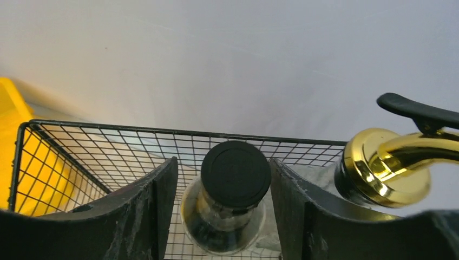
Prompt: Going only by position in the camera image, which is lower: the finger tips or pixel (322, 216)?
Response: Pixel (322, 216).

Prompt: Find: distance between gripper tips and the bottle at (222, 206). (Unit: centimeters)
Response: About 5.3 centimeters.

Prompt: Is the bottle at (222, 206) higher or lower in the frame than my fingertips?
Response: Lower.

